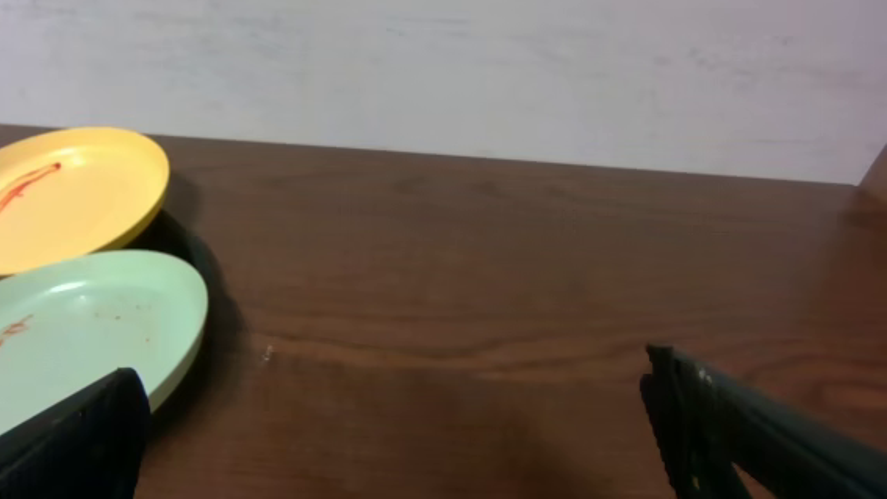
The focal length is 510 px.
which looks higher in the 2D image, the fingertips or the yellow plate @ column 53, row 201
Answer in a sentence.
The yellow plate @ column 53, row 201 is higher in the 2D image.

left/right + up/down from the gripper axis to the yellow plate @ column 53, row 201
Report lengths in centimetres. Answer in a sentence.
To center the yellow plate @ column 53, row 201 on the tool axis, the gripper moves 27.8 cm left and 9.4 cm down.

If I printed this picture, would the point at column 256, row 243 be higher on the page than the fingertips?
Yes.

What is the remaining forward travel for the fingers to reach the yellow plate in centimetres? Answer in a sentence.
The approach depth from the fingertips to the yellow plate is about 31.7 cm.

